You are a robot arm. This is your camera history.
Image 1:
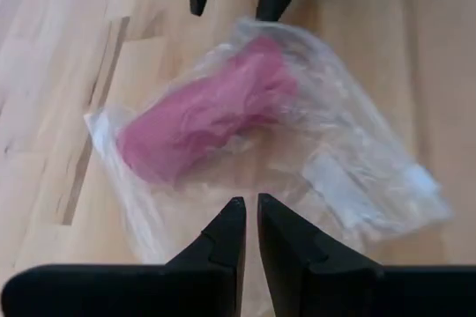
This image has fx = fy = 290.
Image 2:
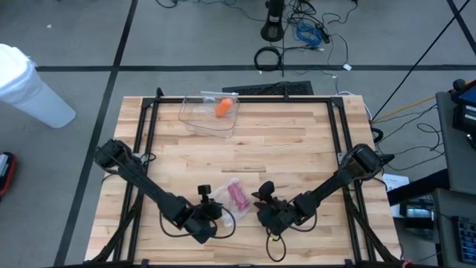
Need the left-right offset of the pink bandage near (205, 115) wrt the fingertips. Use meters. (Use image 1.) 0.022 m to the left
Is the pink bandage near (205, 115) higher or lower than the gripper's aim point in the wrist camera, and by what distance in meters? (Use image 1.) 0.022 m up
